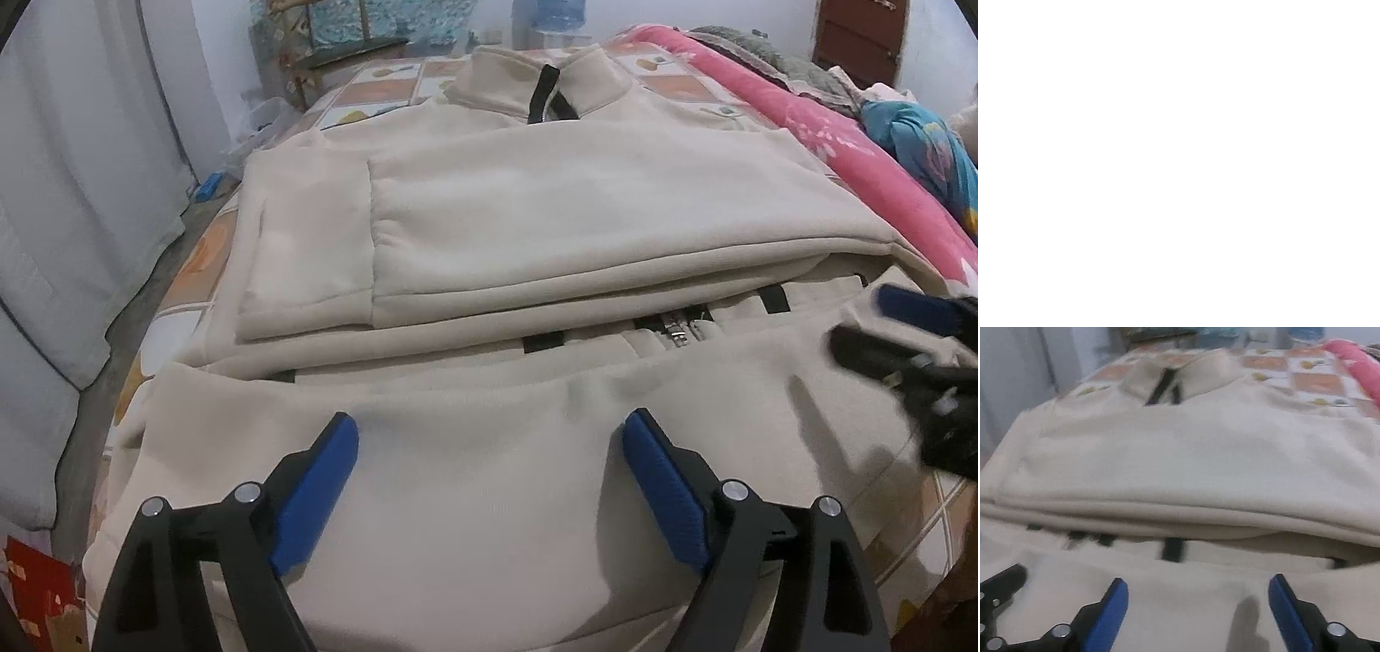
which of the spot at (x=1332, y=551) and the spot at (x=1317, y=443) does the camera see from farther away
the spot at (x=1317, y=443)
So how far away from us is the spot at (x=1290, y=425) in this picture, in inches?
9.0 inches
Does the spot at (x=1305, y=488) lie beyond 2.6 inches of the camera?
yes
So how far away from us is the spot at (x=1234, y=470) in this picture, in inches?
7.1 inches
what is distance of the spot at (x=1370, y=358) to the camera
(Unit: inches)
17.2 inches
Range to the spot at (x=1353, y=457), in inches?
7.0 inches
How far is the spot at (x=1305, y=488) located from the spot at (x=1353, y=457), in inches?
3.2 inches
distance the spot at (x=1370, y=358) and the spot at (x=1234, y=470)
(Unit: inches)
24.1 inches
